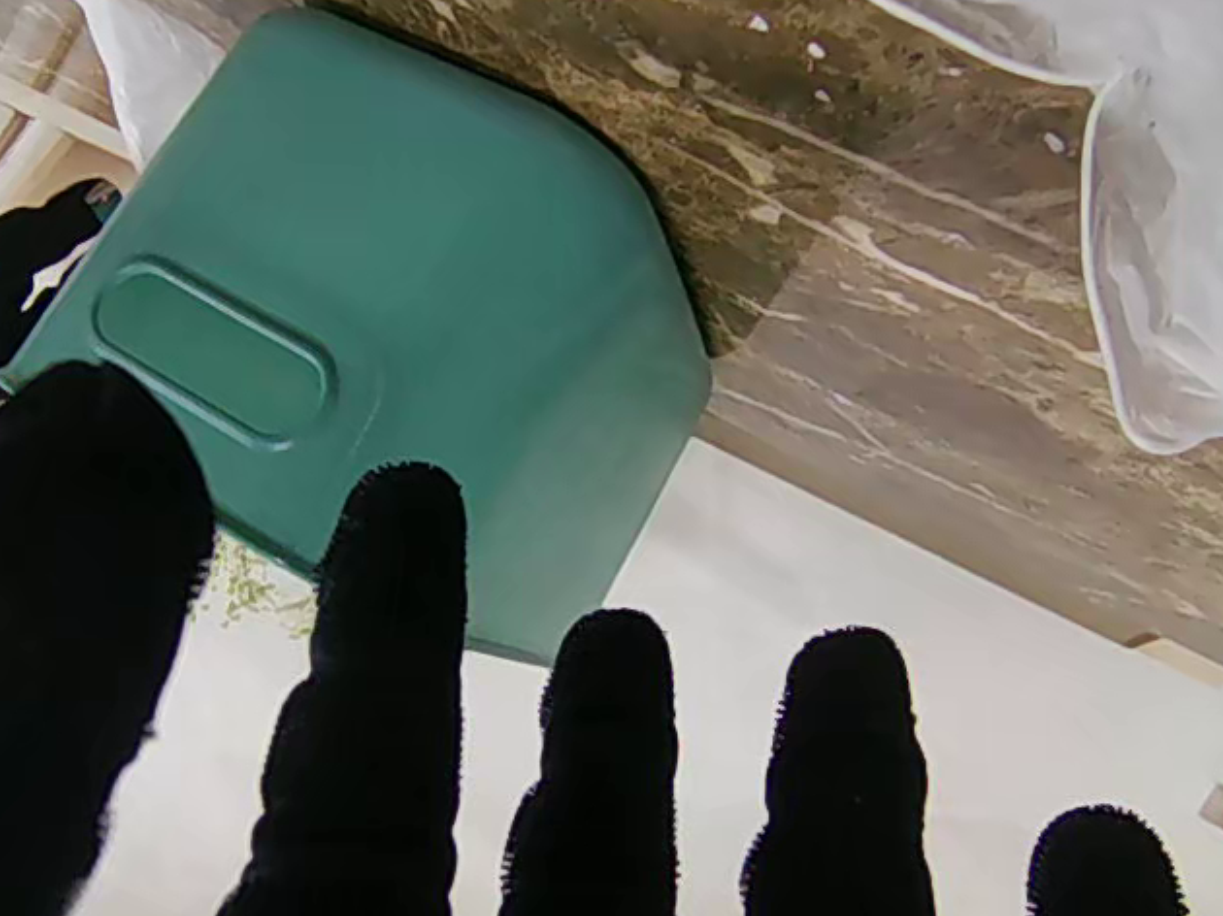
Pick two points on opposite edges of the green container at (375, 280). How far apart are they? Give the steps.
True size ≈ 14.5 cm
Edges: (260, 550), (546, 106)
Size in the image = √((546 − 260)² + (550 − 106)²) = 528 px
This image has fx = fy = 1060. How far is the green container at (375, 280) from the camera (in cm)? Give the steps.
Depth = focal length × true size ÷ size in the image = 1060 × 14.5 ÷ 528 = 29.1 cm
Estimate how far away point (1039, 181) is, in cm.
20.3
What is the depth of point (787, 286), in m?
0.329
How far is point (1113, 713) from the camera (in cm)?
53.2
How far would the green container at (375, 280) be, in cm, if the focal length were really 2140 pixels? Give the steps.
Depth = focal length × true size ÷ size in the image = 2140 × 14.5 ÷ 528 = 58.8 cm
